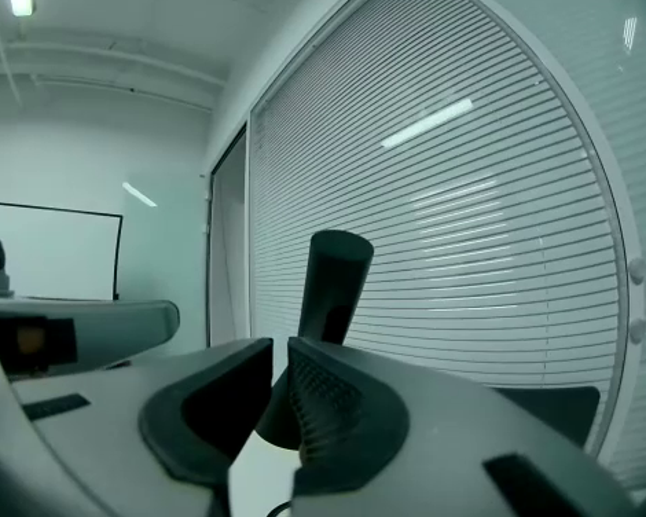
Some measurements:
depth of the lamp at (336, 278) (centimetres) = 14
depth of pixel (188, 279) (centimetres) = 155
depth of pixel (197, 167) (centimetres) = 170
depth of pixel (374, 305) (centimetres) = 54
